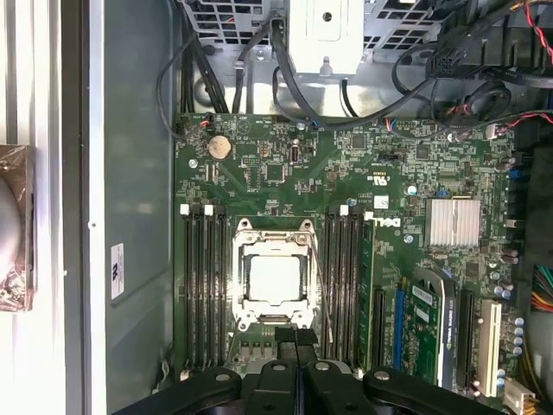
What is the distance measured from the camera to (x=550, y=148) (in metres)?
0.27

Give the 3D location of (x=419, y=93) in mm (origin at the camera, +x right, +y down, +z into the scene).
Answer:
(127, -105, 301)

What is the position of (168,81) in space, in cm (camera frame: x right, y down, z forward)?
(-9.1, -11.0, 28.7)

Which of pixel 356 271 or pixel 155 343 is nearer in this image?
pixel 155 343

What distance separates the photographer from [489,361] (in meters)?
0.31

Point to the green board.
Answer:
(286, 164)

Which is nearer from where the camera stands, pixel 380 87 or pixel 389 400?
pixel 389 400

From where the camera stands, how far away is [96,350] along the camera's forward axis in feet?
0.53

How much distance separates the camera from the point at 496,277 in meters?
0.32

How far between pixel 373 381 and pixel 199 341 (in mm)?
240

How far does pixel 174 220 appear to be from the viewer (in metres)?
0.31

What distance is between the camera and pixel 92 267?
0.16 m

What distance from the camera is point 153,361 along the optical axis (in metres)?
0.27

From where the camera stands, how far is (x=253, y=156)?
307 millimetres

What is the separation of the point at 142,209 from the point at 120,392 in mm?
116

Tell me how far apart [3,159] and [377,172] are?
348mm

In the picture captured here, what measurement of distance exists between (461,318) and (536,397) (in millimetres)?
93

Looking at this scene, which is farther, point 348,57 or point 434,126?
point 434,126
